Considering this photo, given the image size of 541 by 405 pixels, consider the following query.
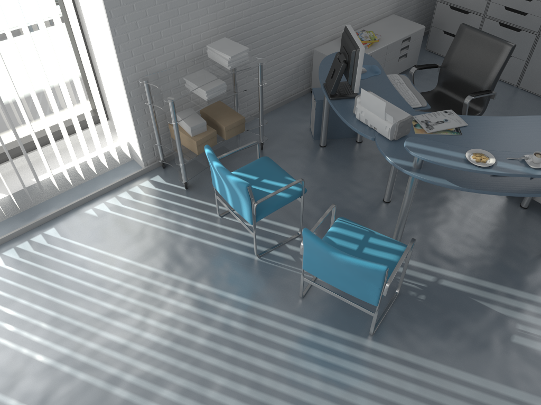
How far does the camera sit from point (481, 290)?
3.07 metres

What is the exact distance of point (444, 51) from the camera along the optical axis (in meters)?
5.35

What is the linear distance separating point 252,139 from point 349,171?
0.88m

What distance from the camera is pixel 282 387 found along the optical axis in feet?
8.58

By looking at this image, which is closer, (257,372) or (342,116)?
(257,372)

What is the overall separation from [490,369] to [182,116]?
8.36 feet

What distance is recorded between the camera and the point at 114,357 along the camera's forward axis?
108 inches

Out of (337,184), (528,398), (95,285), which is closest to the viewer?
(528,398)

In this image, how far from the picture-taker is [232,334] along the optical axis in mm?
2855

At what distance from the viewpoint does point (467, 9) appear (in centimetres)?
492

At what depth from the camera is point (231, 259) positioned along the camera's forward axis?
3269 millimetres

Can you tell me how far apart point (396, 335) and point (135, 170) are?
2.46m

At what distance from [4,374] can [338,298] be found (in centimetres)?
202

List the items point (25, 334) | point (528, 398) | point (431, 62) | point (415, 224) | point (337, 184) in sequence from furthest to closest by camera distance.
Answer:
point (431, 62) > point (337, 184) > point (415, 224) > point (25, 334) > point (528, 398)

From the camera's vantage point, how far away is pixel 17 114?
3585 mm

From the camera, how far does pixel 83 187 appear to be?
3814 millimetres

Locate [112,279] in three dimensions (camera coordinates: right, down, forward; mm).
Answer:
(-1061, 517, 3153)

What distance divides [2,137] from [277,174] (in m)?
2.15

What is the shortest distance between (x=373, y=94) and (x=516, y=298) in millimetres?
1625

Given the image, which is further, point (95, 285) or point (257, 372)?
point (95, 285)

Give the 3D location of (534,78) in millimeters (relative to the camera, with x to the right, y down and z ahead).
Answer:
(2666, -1249, 4724)

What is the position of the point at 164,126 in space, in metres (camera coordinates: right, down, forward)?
(-0.87, -0.63, 3.84)

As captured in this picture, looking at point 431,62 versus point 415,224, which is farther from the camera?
point 431,62
